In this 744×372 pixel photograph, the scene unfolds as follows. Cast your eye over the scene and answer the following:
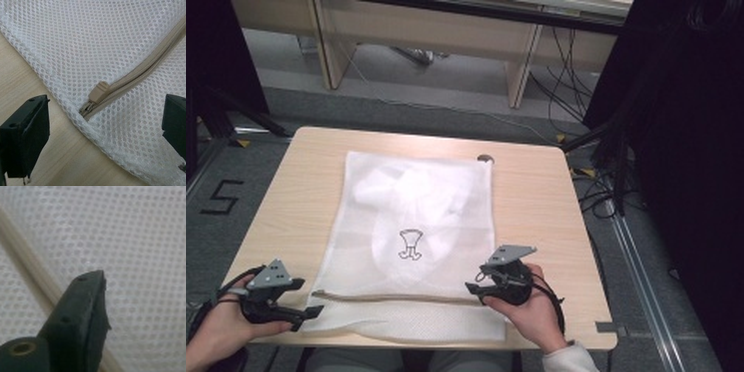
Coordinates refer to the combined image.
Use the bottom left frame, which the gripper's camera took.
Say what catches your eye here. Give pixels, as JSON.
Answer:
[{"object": "zipper band", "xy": [14, 255]}]

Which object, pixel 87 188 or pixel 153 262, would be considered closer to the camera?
pixel 153 262

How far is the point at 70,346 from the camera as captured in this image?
0.244 ft

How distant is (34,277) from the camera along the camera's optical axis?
18.3 centimetres

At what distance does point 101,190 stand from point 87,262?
5.5 cm

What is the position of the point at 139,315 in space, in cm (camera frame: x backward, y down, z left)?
(-16.2, 1.9, -2.5)

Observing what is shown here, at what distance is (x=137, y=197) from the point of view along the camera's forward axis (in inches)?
7.78

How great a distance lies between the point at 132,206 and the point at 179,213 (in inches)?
1.23

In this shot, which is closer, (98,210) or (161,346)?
(161,346)

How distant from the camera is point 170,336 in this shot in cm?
15.5

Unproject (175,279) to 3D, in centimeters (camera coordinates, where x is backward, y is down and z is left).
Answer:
(-16.9, 0.0, -4.7)

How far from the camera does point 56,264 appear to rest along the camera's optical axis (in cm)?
18.2

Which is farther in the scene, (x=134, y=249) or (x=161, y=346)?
(x=134, y=249)

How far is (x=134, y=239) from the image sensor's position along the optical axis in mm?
184

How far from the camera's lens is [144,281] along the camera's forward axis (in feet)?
0.558

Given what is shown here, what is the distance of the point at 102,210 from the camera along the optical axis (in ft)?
0.642

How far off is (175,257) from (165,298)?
0.027 meters

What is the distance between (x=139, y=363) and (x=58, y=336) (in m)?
0.089
